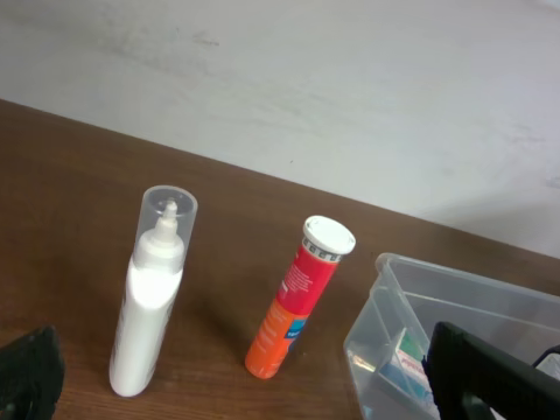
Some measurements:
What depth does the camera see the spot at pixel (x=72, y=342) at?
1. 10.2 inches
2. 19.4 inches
1.
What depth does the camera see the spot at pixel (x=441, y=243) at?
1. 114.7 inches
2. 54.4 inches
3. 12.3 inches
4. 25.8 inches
4.
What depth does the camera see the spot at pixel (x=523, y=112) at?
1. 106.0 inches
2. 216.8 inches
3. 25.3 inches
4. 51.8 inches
3.
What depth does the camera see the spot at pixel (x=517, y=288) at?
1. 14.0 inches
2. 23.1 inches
1.
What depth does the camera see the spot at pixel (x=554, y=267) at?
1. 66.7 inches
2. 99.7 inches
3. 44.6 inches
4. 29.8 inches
4.
